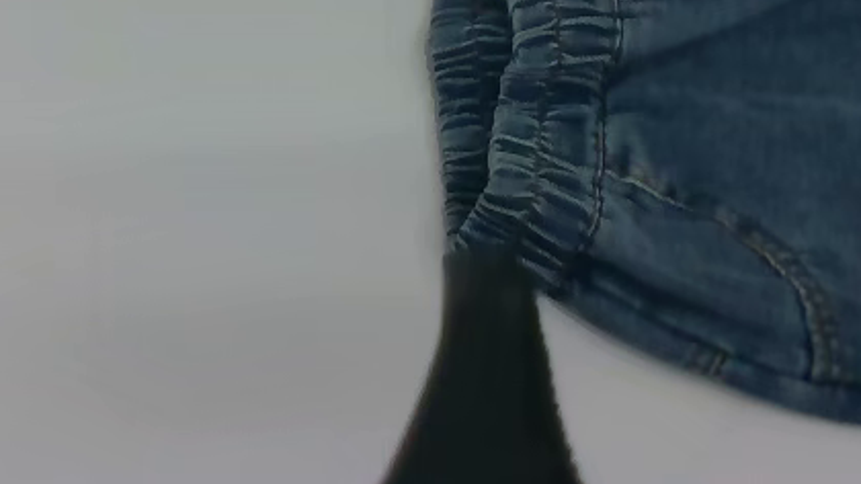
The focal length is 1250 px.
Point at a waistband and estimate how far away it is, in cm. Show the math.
Position in the image: (521, 68)
Endpoints: (430, 57), (618, 43)
Apparent span = √((618 - 430)² + (57 - 43)²) = 189 px
Real span ≈ 7.5 cm
Distance from the camera = focal length · real span / apparent span = 1250 · 7.5 / 189 = 49.6 cm
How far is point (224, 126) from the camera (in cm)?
50.0
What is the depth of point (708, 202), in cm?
46.6
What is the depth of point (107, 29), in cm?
52.5
